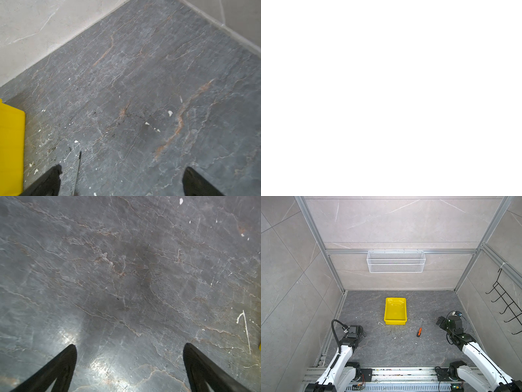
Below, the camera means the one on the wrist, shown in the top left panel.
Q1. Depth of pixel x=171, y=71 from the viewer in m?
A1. 0.279

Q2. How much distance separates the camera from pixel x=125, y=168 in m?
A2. 0.223

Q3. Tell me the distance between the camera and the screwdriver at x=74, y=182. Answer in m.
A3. 0.234

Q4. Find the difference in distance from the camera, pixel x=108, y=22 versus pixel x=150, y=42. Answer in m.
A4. 0.090

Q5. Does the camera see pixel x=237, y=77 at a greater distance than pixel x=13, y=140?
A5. no

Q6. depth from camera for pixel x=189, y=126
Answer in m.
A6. 0.225

